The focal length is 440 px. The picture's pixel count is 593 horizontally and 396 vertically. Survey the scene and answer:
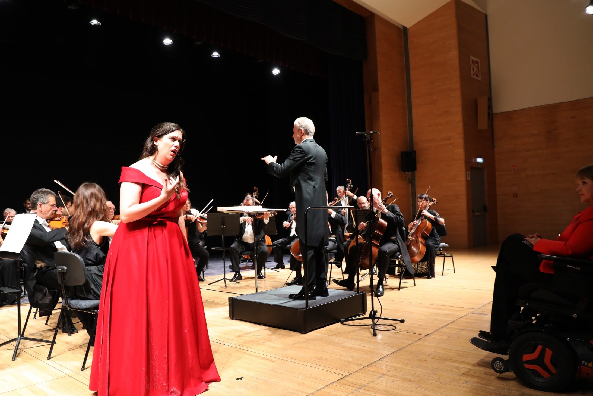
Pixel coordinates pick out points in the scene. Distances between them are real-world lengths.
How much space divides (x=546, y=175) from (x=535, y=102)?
5.84 feet

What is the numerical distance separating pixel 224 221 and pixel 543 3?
957 centimetres

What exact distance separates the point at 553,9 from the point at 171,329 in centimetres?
1166

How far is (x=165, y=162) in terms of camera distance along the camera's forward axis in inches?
94.3

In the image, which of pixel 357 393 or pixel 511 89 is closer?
pixel 357 393

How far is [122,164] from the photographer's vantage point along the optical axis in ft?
27.0

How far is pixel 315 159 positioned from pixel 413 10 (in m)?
8.49

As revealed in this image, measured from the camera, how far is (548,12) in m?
10.5

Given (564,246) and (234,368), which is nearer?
(564,246)

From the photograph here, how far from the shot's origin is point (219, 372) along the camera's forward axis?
2.69 meters

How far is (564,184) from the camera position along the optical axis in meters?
10.4

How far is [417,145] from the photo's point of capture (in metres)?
10.9

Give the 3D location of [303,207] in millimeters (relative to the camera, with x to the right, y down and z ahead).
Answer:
(57, 81, 3602)

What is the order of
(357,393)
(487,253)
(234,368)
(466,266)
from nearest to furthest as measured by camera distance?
(357,393), (234,368), (466,266), (487,253)

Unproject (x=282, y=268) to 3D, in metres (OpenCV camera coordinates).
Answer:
(-0.26, 1.28, 7.88)

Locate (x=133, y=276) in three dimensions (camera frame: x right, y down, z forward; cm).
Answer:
(-85, 41, 225)

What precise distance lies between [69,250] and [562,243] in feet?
12.2

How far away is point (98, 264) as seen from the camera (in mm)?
3516

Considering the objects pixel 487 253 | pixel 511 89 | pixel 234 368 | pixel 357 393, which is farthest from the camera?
pixel 511 89

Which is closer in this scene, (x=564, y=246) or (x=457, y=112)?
(x=564, y=246)

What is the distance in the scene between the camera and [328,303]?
3.73 metres

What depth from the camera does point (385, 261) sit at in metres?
5.39

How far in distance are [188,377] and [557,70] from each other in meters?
11.3
